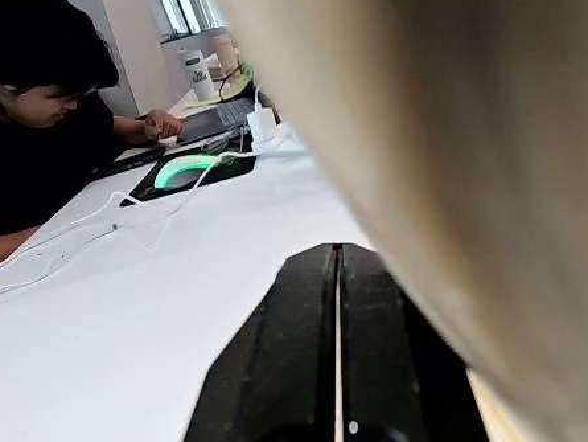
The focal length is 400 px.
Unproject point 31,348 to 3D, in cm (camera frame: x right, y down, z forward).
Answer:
(-24.6, 12.0, 40.2)

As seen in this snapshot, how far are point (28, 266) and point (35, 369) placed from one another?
0.268 m

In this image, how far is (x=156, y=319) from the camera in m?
0.379

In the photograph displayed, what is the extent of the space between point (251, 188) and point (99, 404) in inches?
13.69

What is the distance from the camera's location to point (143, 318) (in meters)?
0.388

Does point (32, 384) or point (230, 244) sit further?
point (230, 244)

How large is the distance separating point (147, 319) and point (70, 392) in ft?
0.259

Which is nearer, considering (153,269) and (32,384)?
(32,384)

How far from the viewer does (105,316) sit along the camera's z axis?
1.349 ft

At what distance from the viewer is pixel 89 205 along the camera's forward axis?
821 mm

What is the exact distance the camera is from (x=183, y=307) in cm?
38.0

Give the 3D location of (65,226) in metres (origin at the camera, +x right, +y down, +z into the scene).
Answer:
(-0.394, 0.011, 0.740)

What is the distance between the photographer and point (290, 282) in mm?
74

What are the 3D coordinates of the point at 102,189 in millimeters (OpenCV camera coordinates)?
(-393, -64, 875)

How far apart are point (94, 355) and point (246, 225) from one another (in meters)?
0.203

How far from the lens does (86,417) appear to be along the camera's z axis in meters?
0.300

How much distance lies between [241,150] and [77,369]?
50.0cm

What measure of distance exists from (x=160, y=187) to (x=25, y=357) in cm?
40.7

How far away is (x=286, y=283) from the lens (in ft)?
0.244

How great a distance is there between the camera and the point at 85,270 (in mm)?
516
